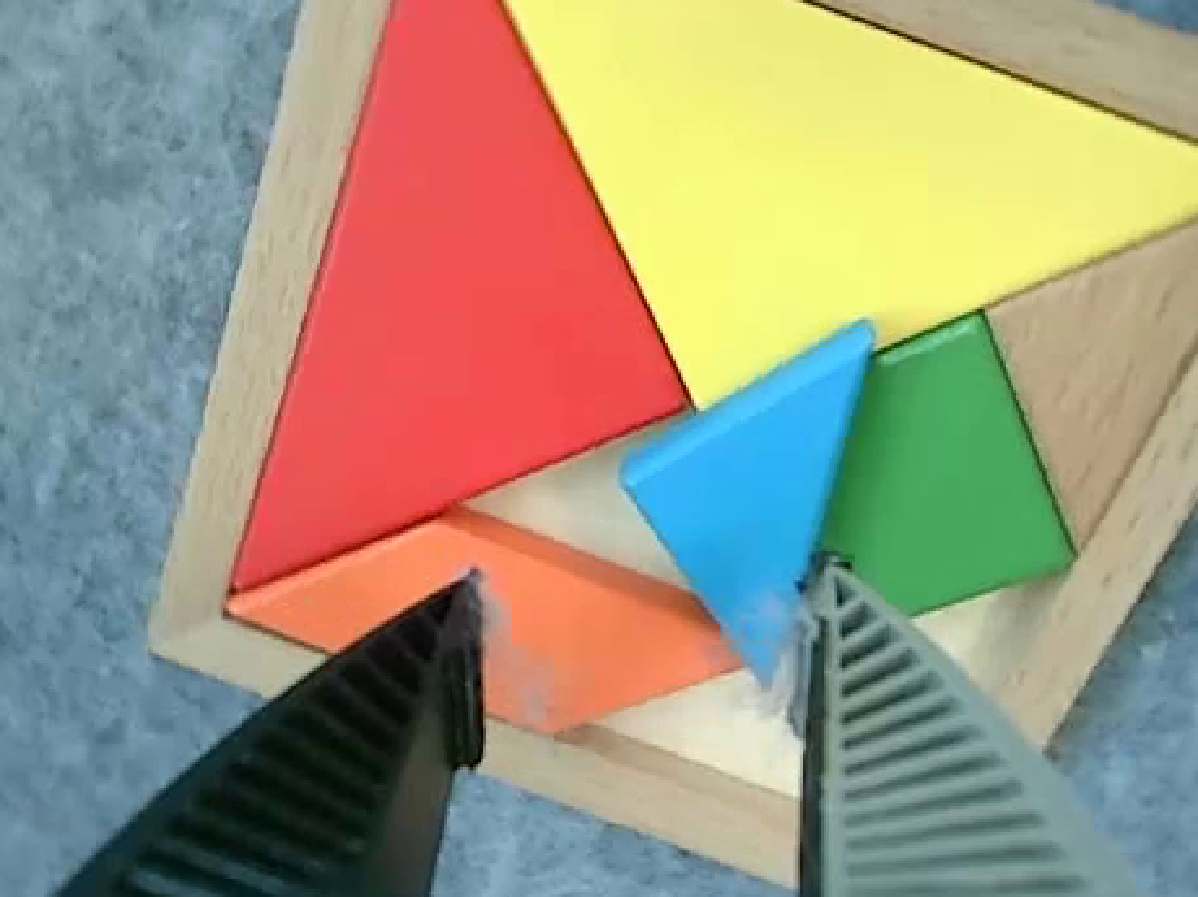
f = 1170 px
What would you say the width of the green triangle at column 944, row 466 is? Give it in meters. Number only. 0.024
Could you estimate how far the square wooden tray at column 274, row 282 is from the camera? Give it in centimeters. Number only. 14.5
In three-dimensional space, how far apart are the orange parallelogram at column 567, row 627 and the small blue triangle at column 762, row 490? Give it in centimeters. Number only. 3.4
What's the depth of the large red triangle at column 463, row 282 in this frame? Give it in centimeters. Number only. 14.1
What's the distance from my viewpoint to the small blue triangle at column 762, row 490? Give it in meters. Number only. 0.136
